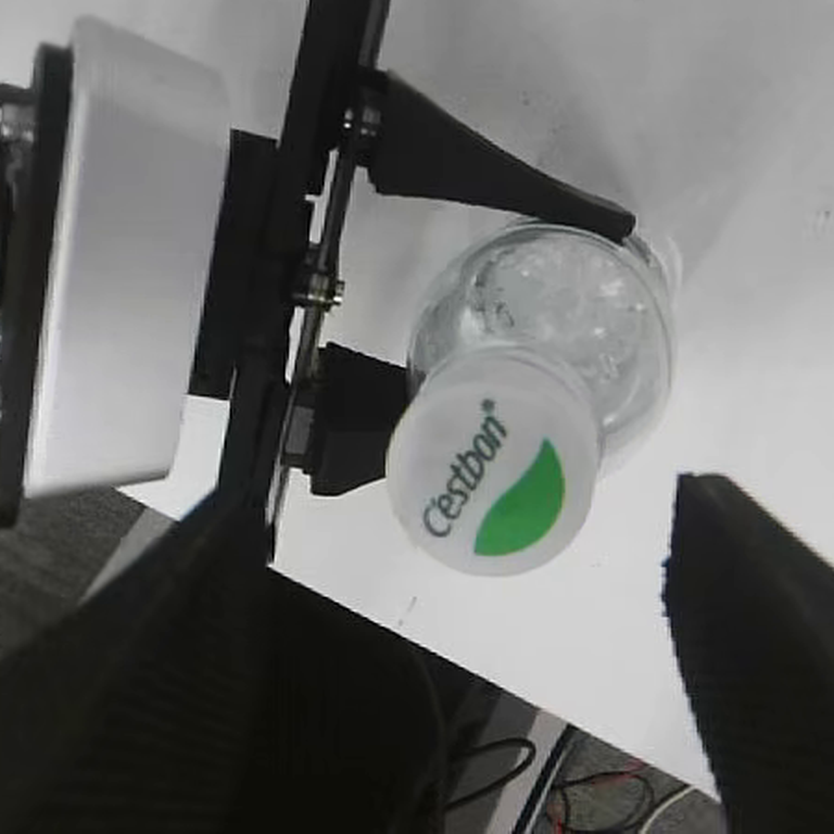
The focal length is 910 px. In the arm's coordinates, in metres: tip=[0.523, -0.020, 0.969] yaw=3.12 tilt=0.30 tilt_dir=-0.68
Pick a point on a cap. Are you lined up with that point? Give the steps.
Cap: at (493, 462)
Going straight down, the gripper lands at: (495, 500)
Error right in the picture ~ 0.000 m
Error up in the picture ~ 0.006 m
Picture right, in the arm's axes = (cos(yaw), sin(yaw)) = (cos(3.12), sin(3.12)) = (-1.000, 0.022)
Picture up, in the arm's axes = (-sin(yaw), cos(yaw)) = (-0.022, -1.000)
Move = error right * picture right + error up * picture up = 0.000 * (-1.000, 0.022) + 0.006 * (-0.022, -1.000) = (0.000, -0.006) m
New position = tip + move = (0.523, -0.020) + (0.000, -0.006) = (0.523, -0.026) m
Distance to move = sqrt(0.000**2 + (-0.006)**2) = 0.006 m
Lined up (within 0.02 m)? 0.006 < 0.02, so yes
